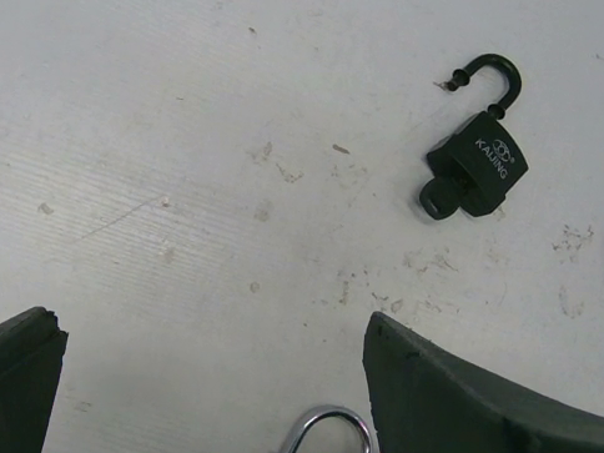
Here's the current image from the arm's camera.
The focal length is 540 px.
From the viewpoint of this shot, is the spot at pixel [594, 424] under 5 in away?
Yes.
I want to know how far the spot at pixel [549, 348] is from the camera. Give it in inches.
Around 16.3 in.
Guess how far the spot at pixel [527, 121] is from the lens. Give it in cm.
Around 42.7 cm.
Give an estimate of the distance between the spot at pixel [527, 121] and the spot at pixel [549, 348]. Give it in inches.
Around 6.6 in.
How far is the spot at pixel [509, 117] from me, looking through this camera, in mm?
Around 423 mm.
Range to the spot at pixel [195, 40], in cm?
Around 34.9 cm.
